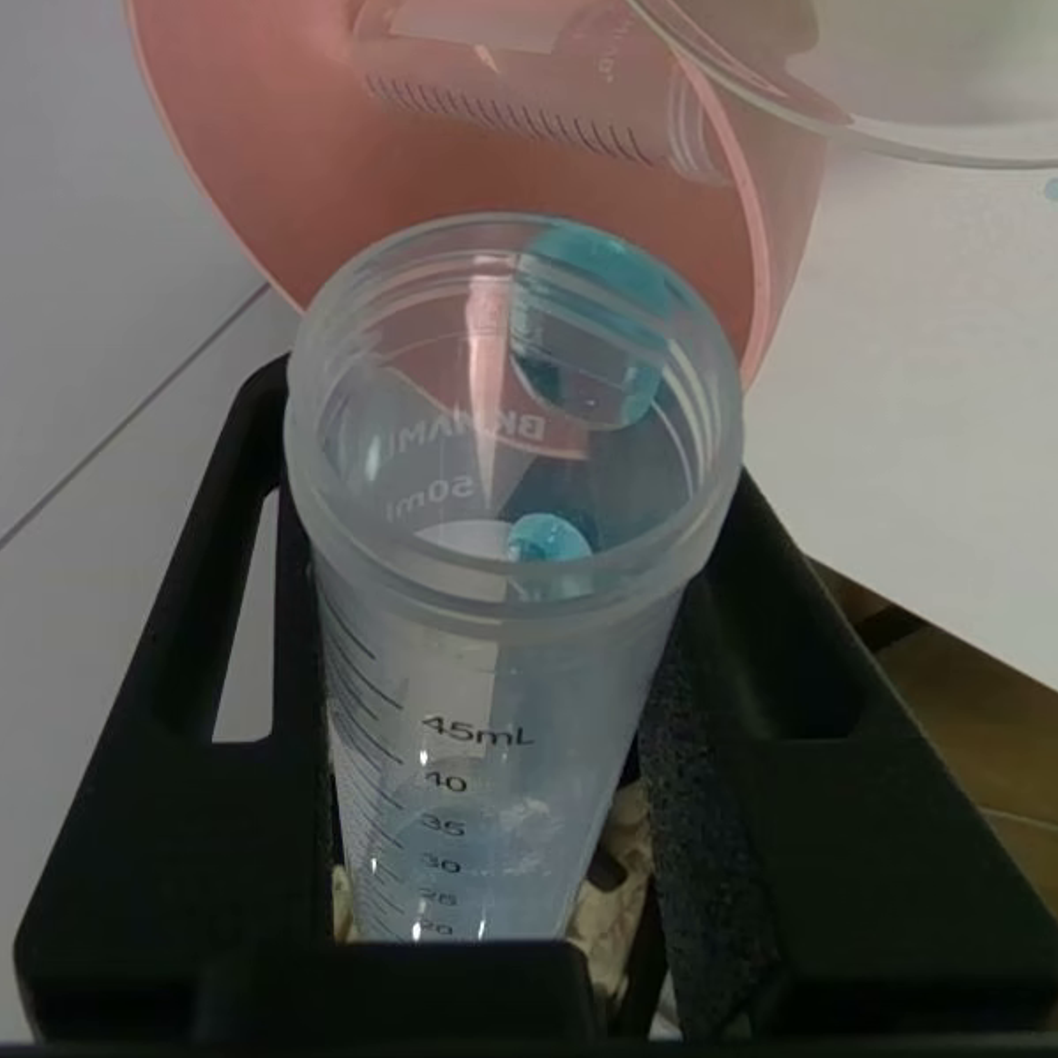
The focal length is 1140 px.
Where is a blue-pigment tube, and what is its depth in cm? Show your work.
Pixel: (497, 578)
Endpoints: (315, 576), (695, 576)
Span in pixels = 695 - 315 = 380 px
True span ≈ 3.0 cm
Depth = focal length × true span / span in pixels = 1140 × 3.0 / 380 = 9.0 cm
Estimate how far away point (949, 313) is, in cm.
26.6
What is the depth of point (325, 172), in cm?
28.5
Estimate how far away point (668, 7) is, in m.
0.123
